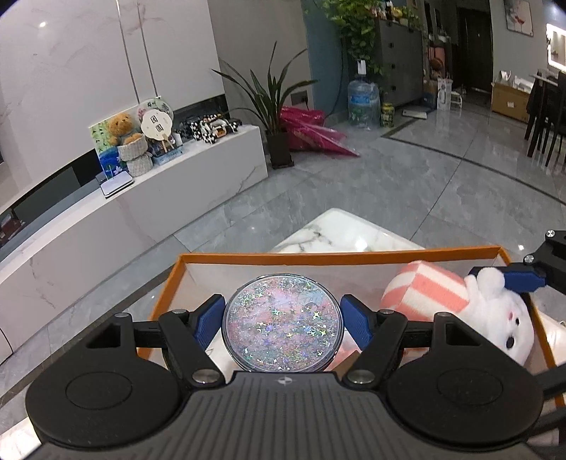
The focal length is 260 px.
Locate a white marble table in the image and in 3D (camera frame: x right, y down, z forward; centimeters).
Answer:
(347, 234), at (9.5, -0.4, 39.3)

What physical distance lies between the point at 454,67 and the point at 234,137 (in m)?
4.79

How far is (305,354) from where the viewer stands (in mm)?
121

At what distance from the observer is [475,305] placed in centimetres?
10.8

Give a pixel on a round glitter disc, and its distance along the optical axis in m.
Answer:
(283,324), 0.133 m

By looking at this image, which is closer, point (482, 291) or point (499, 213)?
point (482, 291)

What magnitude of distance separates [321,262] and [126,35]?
4.424ft

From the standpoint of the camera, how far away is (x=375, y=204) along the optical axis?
1129 mm

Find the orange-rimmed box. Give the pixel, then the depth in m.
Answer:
[318, 257], 0.196 m

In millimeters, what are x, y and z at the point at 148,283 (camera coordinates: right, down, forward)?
(-533, 184, 931)

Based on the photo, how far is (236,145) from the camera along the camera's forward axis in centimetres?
122.4

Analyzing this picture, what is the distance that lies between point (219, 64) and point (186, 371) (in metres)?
1.54

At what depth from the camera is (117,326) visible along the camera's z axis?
80mm

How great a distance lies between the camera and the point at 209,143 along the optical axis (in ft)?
3.87

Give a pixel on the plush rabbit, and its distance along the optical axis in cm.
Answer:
(495, 315), 9.8 cm

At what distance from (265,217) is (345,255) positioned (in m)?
0.98

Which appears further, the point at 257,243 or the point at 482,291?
the point at 257,243

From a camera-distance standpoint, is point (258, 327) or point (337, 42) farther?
point (337, 42)

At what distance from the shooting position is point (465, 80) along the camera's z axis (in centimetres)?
382.7

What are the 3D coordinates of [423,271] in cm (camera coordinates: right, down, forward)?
(7.8, 1.9, 13.3)

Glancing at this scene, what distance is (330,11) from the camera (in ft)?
4.62
